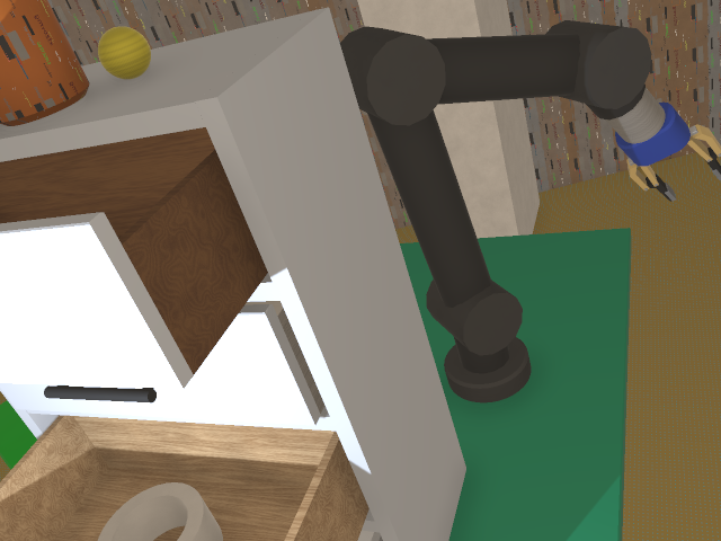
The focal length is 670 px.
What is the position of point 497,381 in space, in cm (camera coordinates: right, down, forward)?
(18.5, 15.0, 90.9)

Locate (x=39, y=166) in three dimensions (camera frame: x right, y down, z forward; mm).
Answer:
(-295, -96, 619)

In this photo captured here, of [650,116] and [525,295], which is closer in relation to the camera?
[650,116]

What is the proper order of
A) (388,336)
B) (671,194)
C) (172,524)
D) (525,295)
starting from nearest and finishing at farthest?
(388,336) → (172,524) → (671,194) → (525,295)

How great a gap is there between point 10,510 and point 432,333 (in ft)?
2.10

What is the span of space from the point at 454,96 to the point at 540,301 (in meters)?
0.46

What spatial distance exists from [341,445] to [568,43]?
1.677ft

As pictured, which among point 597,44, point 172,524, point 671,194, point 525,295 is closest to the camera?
point 172,524

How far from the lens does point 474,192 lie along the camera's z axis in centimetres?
261.2

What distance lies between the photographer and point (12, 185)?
64.6 centimetres

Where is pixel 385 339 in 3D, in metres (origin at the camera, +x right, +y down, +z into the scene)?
(0.024, 0.065, 0.630)

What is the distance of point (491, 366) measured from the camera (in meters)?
0.92

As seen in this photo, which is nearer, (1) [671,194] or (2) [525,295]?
(1) [671,194]

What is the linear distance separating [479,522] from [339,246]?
1.359ft

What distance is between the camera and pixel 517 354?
37.07 inches

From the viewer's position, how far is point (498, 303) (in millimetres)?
861

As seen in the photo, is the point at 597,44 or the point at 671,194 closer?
the point at 597,44

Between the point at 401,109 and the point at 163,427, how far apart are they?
41.6 centimetres

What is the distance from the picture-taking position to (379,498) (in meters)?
0.60

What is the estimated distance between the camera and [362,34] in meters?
0.72

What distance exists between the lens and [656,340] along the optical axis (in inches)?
86.43

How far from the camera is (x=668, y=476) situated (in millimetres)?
1777

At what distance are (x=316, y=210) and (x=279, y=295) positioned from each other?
0.07 m
